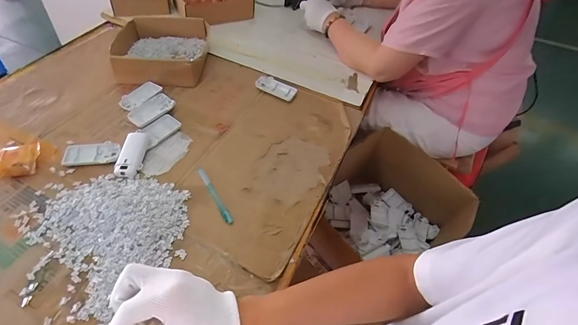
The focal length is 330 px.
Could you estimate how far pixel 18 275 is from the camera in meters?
0.431

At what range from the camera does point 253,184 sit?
586 mm

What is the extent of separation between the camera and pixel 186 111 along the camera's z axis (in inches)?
26.37

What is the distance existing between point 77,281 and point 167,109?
1.135ft

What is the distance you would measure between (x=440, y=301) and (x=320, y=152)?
33.8 cm

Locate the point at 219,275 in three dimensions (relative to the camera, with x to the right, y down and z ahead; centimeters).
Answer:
(-10.2, 16.4, 47.7)

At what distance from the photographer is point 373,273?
41.4 centimetres

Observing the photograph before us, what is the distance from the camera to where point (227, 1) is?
34.74 inches

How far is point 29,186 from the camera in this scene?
521 millimetres

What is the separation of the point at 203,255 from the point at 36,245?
24.7cm

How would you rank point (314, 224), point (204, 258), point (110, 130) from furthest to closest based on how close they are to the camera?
point (110, 130) → point (314, 224) → point (204, 258)

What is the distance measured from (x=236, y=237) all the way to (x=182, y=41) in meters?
0.545

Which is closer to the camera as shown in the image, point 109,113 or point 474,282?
point 474,282

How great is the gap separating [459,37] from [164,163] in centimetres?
65.1

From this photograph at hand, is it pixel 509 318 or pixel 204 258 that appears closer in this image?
pixel 509 318

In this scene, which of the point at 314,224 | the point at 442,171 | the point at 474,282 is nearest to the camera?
the point at 474,282

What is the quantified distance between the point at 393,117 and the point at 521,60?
284mm

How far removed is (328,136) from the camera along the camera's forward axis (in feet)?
2.251

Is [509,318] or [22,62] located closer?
[509,318]

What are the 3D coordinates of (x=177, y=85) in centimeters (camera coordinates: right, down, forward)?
(-24.9, -17.2, 71.2)

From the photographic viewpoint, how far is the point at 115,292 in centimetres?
30.8

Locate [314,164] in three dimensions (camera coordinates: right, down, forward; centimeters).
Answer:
(4.6, 0.4, 63.8)

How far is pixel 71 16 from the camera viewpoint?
1.193 meters
